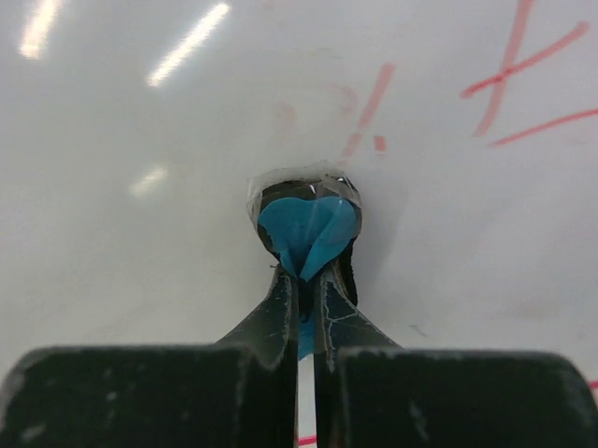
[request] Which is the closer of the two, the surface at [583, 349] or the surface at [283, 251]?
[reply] The surface at [283, 251].
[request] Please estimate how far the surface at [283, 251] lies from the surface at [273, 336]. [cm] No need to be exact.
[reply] 5 cm.
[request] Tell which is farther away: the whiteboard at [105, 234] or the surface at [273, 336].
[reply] The whiteboard at [105, 234].
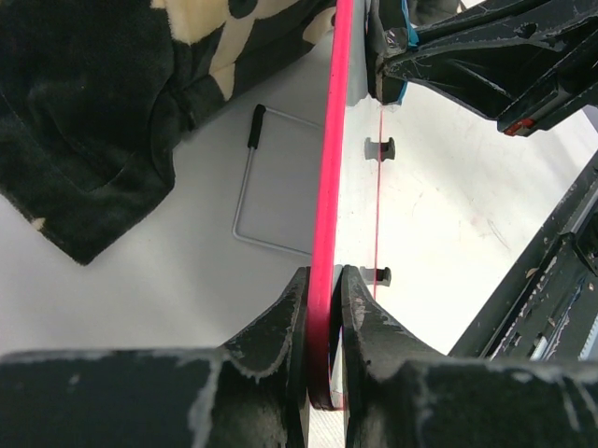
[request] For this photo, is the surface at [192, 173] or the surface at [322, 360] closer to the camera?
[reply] The surface at [322, 360].
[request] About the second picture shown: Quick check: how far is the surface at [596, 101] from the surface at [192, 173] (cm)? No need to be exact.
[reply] 31 cm.
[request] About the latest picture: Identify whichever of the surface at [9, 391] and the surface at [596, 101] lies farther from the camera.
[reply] The surface at [596, 101].
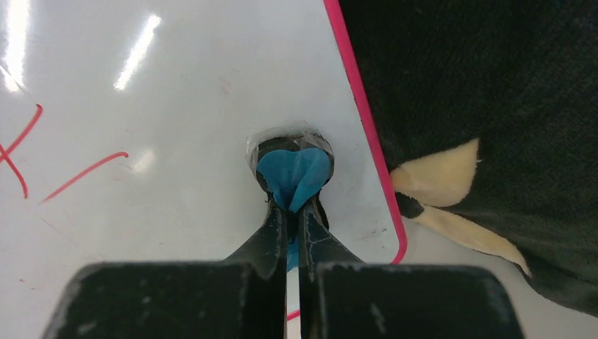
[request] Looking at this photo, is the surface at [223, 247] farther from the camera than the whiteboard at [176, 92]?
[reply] Yes.
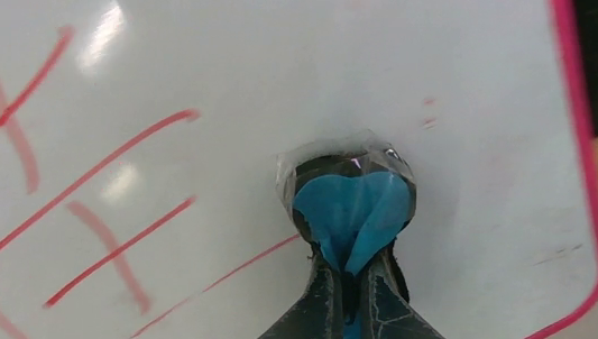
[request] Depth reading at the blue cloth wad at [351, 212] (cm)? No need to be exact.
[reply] 13 cm.
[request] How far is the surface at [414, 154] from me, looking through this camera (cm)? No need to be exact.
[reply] 15 cm.
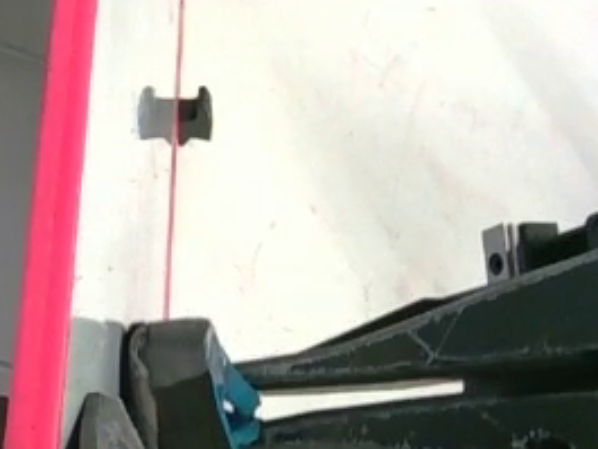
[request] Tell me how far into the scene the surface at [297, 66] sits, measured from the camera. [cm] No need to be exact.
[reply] 59 cm.
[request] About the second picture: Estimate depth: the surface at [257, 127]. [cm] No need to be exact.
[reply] 42 cm.
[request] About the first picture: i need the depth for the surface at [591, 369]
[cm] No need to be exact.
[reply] 21 cm.
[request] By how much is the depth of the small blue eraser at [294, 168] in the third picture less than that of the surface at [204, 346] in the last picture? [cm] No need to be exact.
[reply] 7 cm.
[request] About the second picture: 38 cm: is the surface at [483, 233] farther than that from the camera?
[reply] Yes.
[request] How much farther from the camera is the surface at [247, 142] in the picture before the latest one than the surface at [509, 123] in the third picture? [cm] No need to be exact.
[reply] 3 cm.
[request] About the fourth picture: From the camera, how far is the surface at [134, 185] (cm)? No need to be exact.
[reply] 14 cm.
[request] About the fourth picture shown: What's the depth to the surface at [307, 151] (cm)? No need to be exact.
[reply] 15 cm.
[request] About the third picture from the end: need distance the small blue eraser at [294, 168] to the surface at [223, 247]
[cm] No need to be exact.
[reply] 7 cm.
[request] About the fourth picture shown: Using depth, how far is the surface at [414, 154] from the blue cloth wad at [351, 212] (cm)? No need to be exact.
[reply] 3 cm.
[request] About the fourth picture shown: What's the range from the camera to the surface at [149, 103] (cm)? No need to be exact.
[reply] 13 cm.
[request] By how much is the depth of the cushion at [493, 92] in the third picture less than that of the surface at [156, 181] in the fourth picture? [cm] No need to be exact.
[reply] 3 cm.
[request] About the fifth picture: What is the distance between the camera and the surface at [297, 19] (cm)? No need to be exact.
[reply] 61 cm.
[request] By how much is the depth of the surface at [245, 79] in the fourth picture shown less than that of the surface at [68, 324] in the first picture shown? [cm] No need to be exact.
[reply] 7 cm.
